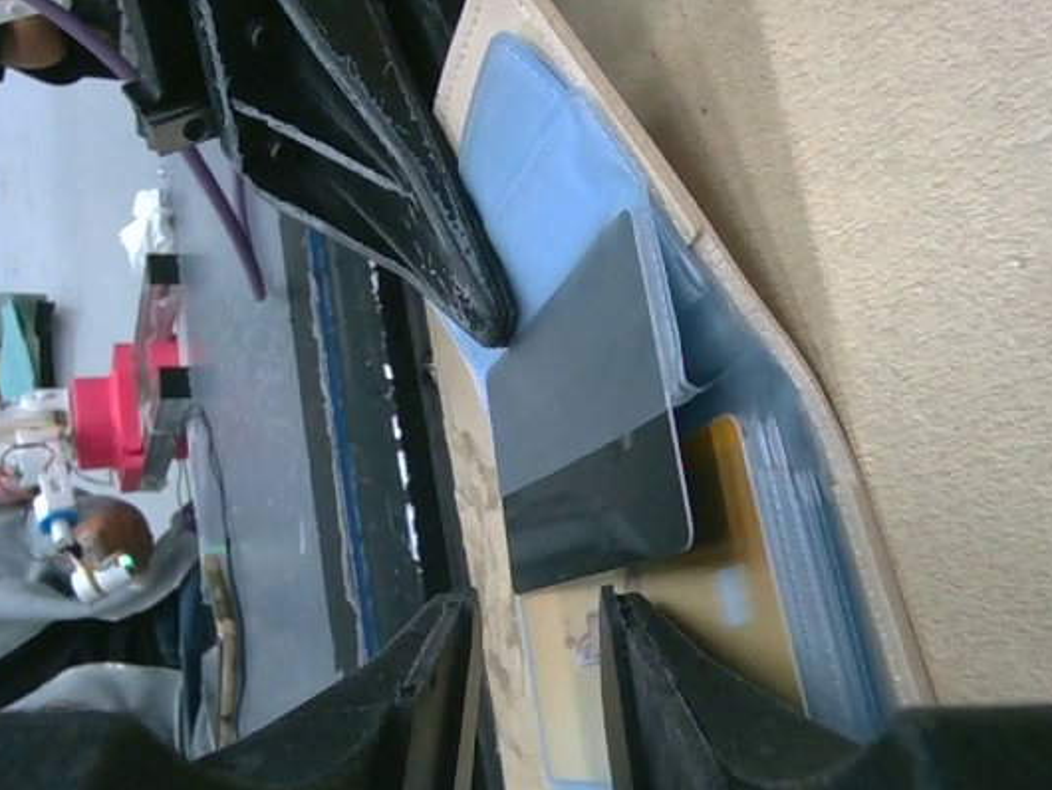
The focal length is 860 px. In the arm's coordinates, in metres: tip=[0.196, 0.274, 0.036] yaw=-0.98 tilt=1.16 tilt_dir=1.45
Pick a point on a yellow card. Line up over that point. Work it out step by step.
Yellow card: at (739, 570)
Spot straight below the gripper: (632, 557)
Offset right in the picture ≈ 0.021 m
Offset up in the picture ≈ 0.003 m
Picture right, in the arm's axes = (cos(yaw), sin(yaw)) = (cos(-0.98), sin(-0.98)) = (0.557, -0.830)
Picture up, in the arm's axes = (-sin(yaw), cos(yaw)) = (0.830, 0.557)
Move = offset right × picture right + offset up × picture up = 0.021 × (0.557, -0.830) + 0.003 × (0.830, 0.557) = (0.014, -0.016) m
New position = tip + move = (0.196, 0.274) + (0.014, -0.016) = (0.210, 0.258) m
Length of the move = √(0.014² + (-0.016)²) = 0.021 m
Already lined up (within 0.02 m)? 0.021 ≥ 0.02, so no
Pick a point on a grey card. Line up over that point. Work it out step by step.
Grey card: at (590, 392)
Spot straight below the gripper: (632, 557)
Offset right in the picture ≈ -0.011 m
Offset up in the picture ≈ 0.029 m
Picture right, in the arm's axes = (cos(yaw), sin(yaw)) = (cos(-0.98), sin(-0.98)) = (0.557, -0.830)
Picture up, in the arm's axes = (-sin(yaw), cos(yaw)) = (0.830, 0.557)
Move = offset right × picture right + offset up × picture up = -0.011 × (0.557, -0.830) + 0.029 × (0.830, 0.557) = (0.018, 0.025) m
New position = tip + move = (0.196, 0.274) + (0.018, 0.025) = (0.214, 0.299) m
Length of the move = √(0.018² + 0.025²) = 0.031 m
Already lined up (within 0.02 m)? 0.031 ≥ 0.02, so no
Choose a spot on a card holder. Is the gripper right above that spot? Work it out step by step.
Card holder: at (550, 155)
Spot straight below the gripper: (632, 557)
Offset right in the picture ≈ -0.013 m
Offset up in the picture ≈ 0.071 m
Picture right, in the arm's axes = (cos(yaw), sin(yaw)) = (cos(-0.98), sin(-0.98)) = (0.557, -0.830)
Picture up, in the arm's axes = (-sin(yaw), cos(yaw)) = (0.830, 0.557)
Move = offset right × picture right + offset up × picture up = -0.013 × (0.557, -0.830) + 0.071 × (0.830, 0.557) = (0.052, 0.050) m
New position = tip + move = (0.196, 0.274) + (0.052, 0.050) = (0.248, 0.324) m
Length of the move = √(0.052² + 0.050²) = 0.072 m
Lined up (within 0.02 m)? 0.072 ≥ 0.02, so no
